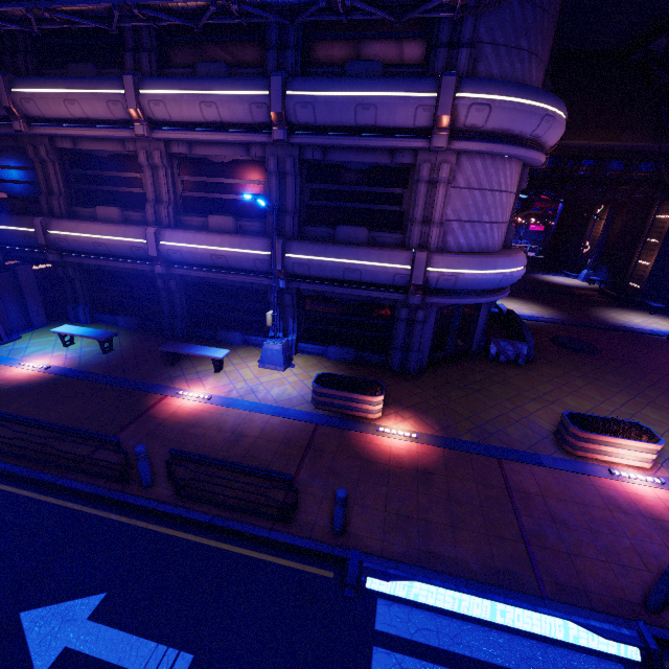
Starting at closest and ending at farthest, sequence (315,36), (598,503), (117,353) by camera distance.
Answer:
(598,503)
(315,36)
(117,353)

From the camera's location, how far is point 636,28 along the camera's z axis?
1256 centimetres

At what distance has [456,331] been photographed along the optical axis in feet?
45.2

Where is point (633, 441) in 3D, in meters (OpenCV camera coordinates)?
(7.75, 2.77, 8.66)

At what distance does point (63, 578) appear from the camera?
5.81 meters

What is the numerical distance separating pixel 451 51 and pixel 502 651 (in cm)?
1346

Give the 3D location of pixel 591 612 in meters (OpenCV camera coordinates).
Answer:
(4.33, 4.68, 5.64)

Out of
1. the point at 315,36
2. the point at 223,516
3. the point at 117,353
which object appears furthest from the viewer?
the point at 117,353

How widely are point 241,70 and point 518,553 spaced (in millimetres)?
14965

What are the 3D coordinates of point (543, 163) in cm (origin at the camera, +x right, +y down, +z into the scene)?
(774, -634, 1241)

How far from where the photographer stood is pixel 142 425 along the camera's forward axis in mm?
9305

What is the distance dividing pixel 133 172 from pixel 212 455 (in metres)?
11.4

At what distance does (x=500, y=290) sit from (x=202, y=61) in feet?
42.6

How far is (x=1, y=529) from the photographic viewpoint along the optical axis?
6.55 metres

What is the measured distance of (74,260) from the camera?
14.0 m

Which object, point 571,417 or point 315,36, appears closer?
point 571,417

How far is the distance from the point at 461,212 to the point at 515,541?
9.25m

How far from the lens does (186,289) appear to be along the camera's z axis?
14.3 m

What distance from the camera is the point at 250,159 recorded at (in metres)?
11.9

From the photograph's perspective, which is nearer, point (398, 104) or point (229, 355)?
point (398, 104)

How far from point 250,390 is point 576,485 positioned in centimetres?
948

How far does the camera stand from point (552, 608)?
565 centimetres

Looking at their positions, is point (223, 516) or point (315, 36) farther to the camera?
point (315, 36)
